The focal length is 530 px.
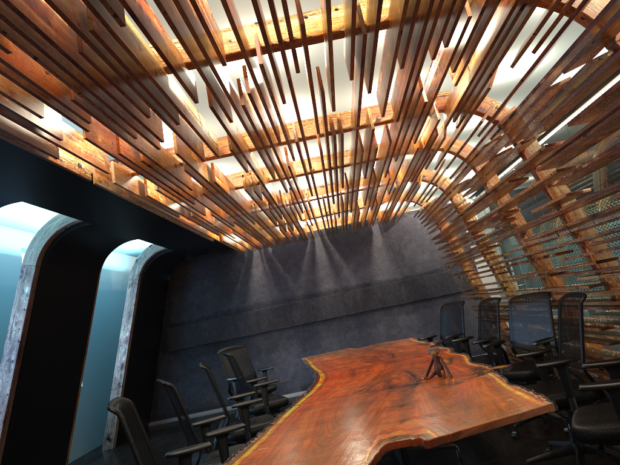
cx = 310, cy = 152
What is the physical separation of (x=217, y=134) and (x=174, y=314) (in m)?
6.35

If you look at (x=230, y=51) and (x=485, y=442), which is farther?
(x=485, y=442)

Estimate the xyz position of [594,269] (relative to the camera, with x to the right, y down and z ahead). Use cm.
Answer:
(233, 96, 434)

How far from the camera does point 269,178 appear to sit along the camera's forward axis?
6461 millimetres

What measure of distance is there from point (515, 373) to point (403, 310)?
568cm

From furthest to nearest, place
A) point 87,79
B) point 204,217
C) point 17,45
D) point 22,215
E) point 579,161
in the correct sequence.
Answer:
point 22,215 > point 204,217 > point 579,161 > point 87,79 > point 17,45

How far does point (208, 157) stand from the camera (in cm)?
514

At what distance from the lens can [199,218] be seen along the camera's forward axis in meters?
7.00

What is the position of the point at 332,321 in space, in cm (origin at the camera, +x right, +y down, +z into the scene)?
(46, 339, 1068)

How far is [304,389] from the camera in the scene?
408 inches

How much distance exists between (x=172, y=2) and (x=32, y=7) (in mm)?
622

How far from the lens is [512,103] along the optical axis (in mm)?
7003

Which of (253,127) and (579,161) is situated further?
(579,161)

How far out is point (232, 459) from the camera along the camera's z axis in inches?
114

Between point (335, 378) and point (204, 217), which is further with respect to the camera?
point (204, 217)

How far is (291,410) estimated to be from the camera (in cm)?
401

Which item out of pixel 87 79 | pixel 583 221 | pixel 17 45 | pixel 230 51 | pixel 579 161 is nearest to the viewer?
pixel 17 45

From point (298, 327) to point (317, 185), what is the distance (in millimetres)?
3261

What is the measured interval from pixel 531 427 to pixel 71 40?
536 cm

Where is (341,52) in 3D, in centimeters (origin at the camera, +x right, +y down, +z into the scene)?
(27, -87, 463)

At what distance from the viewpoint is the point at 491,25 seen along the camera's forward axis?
3.49 metres

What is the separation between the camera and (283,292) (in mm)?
10899

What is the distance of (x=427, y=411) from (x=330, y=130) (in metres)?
2.58
